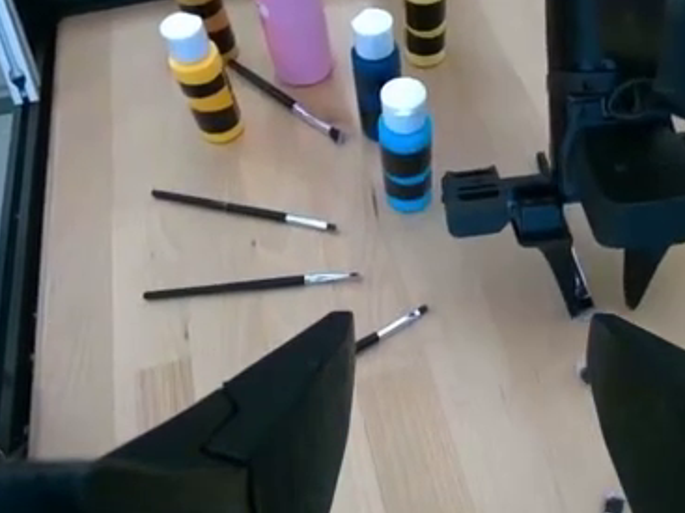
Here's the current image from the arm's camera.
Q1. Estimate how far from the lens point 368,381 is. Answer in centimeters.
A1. 36.9 centimeters

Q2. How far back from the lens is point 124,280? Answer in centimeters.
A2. 43.0 centimeters

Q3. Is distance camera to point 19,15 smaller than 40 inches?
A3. yes

